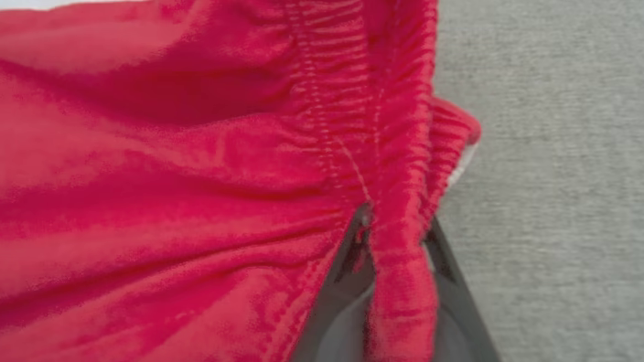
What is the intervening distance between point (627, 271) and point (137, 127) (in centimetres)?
13.1

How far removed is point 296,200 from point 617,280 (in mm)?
79

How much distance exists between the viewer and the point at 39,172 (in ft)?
0.402

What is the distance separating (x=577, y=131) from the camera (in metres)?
0.120

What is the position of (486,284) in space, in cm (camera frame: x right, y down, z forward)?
(3.7, 2.4, 9.9)

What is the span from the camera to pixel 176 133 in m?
0.129

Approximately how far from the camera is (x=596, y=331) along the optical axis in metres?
0.090

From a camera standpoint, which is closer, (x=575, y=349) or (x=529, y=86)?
(x=575, y=349)

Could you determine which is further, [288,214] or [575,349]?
[288,214]

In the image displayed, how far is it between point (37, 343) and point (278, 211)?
0.062m

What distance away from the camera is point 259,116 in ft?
0.408

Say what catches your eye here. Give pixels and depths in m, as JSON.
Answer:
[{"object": "garment", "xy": [66, 218], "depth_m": 0.123}]

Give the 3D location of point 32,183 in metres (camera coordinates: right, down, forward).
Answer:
(-0.073, 0.001, 0.122)

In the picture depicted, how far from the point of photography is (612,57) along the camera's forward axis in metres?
0.135

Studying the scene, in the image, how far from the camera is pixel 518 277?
9.9 cm

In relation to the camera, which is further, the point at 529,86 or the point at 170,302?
the point at 529,86

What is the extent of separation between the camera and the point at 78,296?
115mm

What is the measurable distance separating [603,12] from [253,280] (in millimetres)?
148
